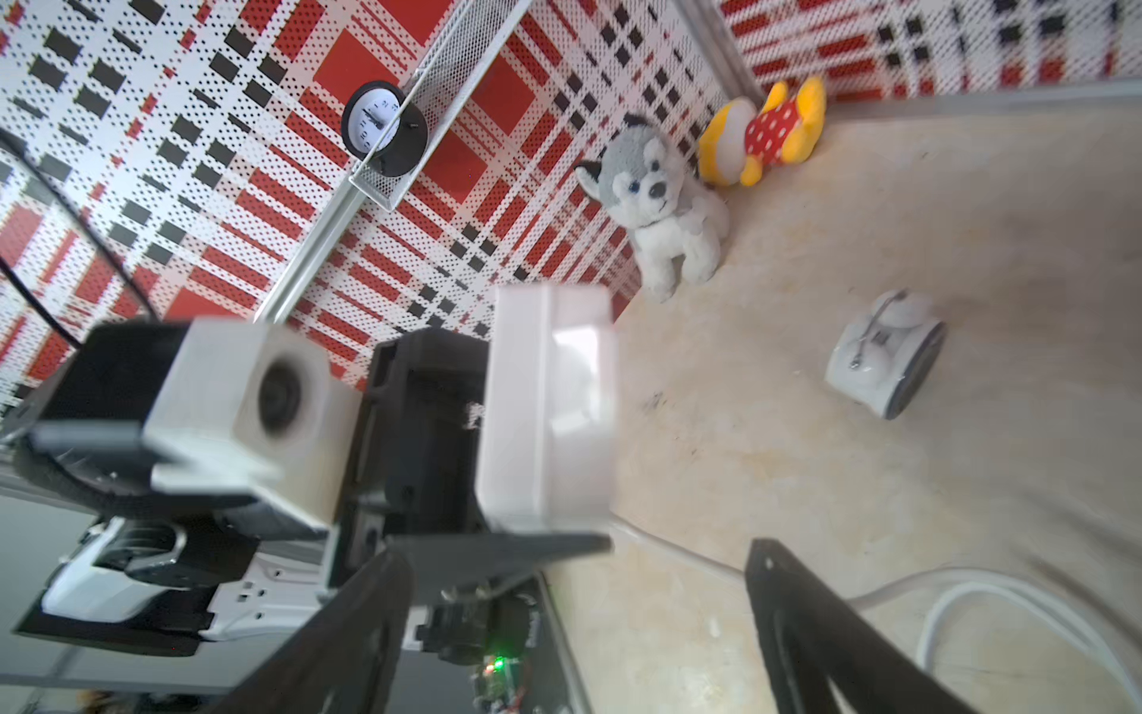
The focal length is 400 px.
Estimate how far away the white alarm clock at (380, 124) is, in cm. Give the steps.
Physical size ≈ 10.0 cm
Opposite edges: (347, 102), (423, 153)
Size in the image = √((423 - 347)² + (153 - 102)²) = 92 px
Depth = focal length × physical size / size in the image = 400 × 10.0 / 92 = 43.5 cm
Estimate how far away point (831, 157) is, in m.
0.53
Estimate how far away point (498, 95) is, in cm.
56.4
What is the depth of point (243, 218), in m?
0.51
